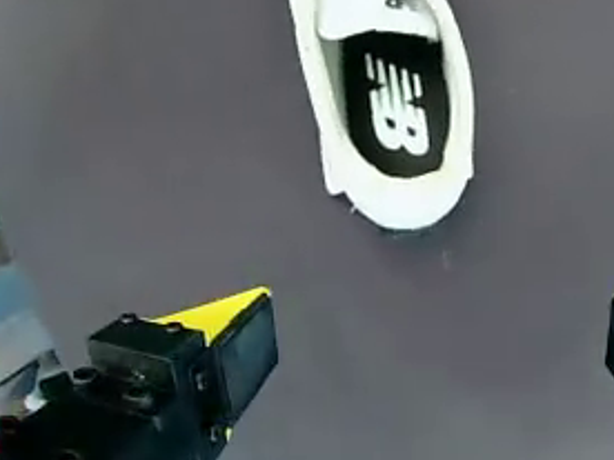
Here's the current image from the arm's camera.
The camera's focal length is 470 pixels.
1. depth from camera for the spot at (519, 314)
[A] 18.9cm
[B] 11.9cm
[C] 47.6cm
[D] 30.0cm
D
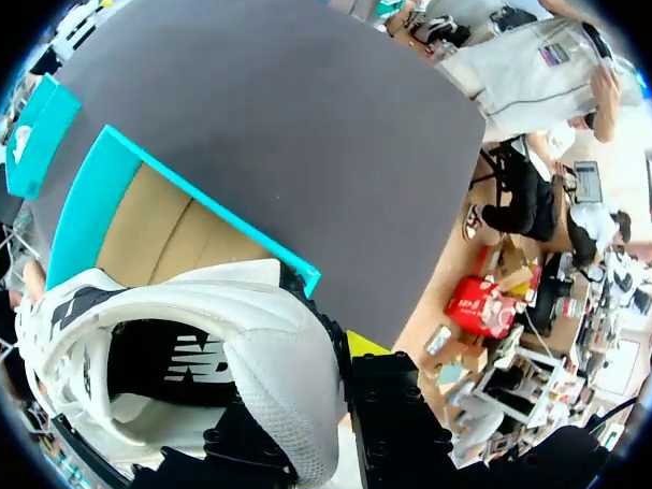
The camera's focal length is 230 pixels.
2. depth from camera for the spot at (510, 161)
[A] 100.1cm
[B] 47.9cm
A
